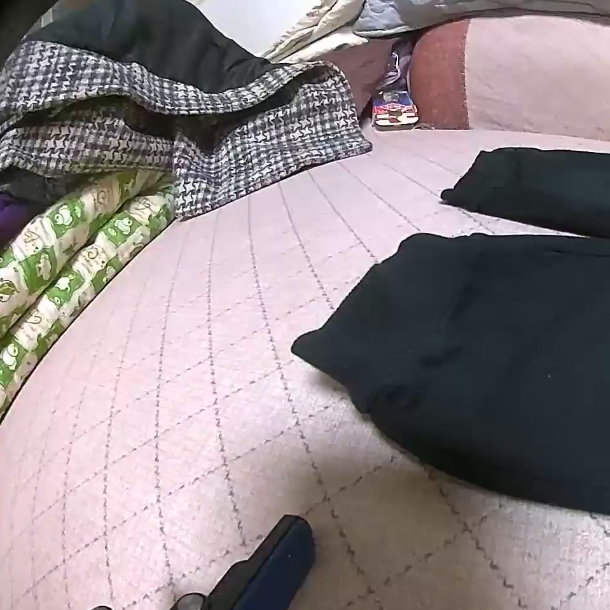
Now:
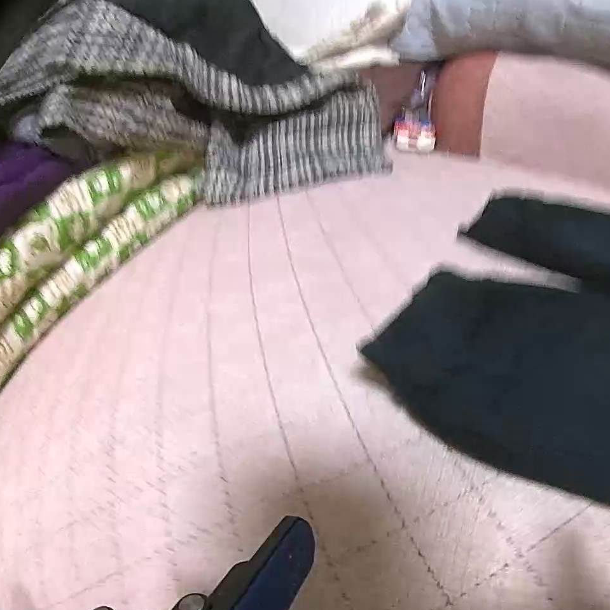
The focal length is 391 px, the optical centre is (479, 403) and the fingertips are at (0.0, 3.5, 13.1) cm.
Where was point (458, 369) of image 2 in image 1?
[440, 357]
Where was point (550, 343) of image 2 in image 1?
[561, 311]
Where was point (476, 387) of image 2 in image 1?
[461, 381]
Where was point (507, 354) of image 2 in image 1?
[505, 332]
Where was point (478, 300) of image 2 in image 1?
[461, 266]
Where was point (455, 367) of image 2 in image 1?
[436, 355]
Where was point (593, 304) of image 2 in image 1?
out of view
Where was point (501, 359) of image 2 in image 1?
[497, 339]
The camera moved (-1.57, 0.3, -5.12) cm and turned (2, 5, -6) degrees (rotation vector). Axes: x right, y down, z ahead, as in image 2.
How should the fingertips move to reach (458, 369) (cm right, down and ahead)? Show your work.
Match in image 1: (440, 357)
Lens distortion: small
Without the rotation = (440, 357) rotated by (-2, -5, 6) degrees = (410, 365)
Shift in x = 410 - 458 = -48 px
Pixels from centre = 410 - 479 = -69 px
Depth = (focal length * move right - pixels from centre * move ahead) / shift = (391 * (-1.57) - (-69) * (-5.12)) / (-48) = (-613.87 - 353.28) / (-48) = -967.15 / (-48) = 20.1 cm
Right of the camera = (x - centre x) * depth / focal length = (458 - 479) * 20.1 / 391 = -1.1 cm
Down from the camera = (y - centre y) * depth / focal length = (369 - 403) * 20.1 / 391 = -1.7 cm
Offset = (right, down, depth) - fingertips = (-1.1, -1.7, 20.1) - (0.0, 3.5, 13.1) = (-1.1, -5.2, 7.0) cm
Between the fingers? no
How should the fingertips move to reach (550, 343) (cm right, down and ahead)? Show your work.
Match in image 1: (561, 311)
Lens distortion: small
Without the rotation = (561, 311) rotated by (-2, -5, 6) degrees = (534, 334)
Shift in x = 534 - 550 = -16 px
Pixels from centre = 534 - 479 = 55 px
Depth = (focal length * move right - pixels from centre * move ahead) / shift = (391 * (-1.57) - 55 * (-5.12)) / (-16) = (-613.87 - (-281.6)) / (-16) = -332.27 / (-16) = 20.8 cm
Right of the camera = (x - centre x) * depth / focal length = (550 - 479) * 20.8 / 391 = 3.8 cm
Down from the camera = (y - centre y) * depth / focal length = (343 - 403) * 20.8 / 391 = -3.2 cm
Offset = (right, down, depth) - fingertips = (3.8, -3.2, 20.8) - (0.0, 3.5, 13.1) = (3.8, -6.7, 7.7) cm
Between the fingers? no
